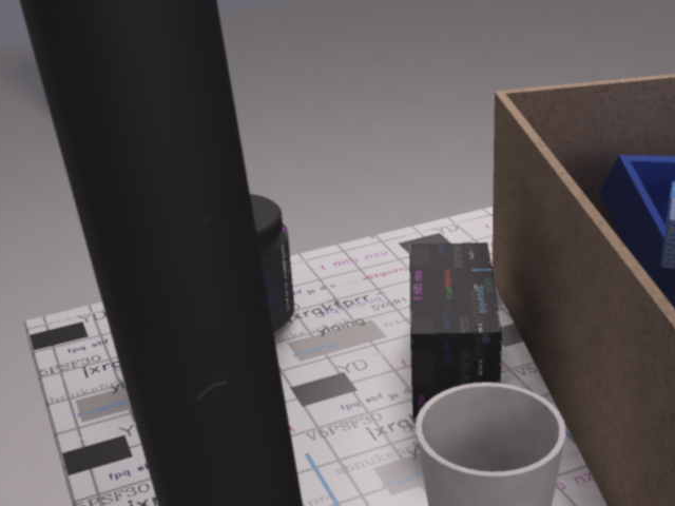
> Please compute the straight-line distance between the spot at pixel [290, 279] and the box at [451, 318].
17.3 cm.
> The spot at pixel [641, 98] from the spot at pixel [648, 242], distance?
15.4 cm.
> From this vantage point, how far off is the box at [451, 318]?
70.2 cm.
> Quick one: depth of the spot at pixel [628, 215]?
74.0 cm.
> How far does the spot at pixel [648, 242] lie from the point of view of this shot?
71.6 cm.
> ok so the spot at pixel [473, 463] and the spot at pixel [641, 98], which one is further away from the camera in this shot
The spot at pixel [641, 98].
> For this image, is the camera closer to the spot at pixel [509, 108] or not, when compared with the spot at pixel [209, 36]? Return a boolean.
False
